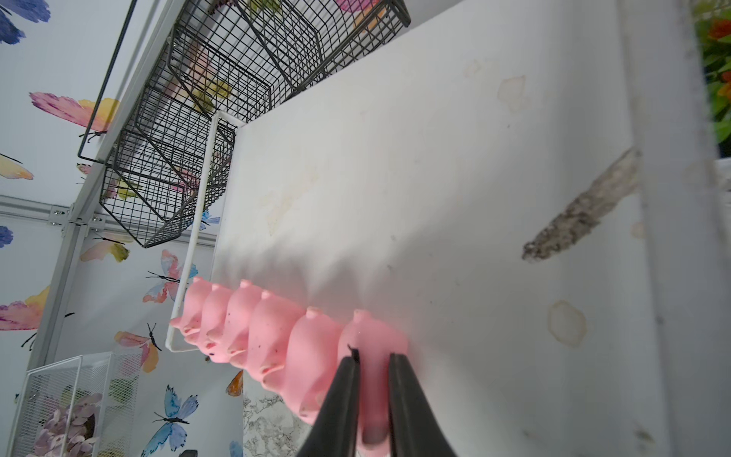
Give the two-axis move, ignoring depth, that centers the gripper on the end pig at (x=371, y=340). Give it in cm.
right: 0.1 and up: 0.9
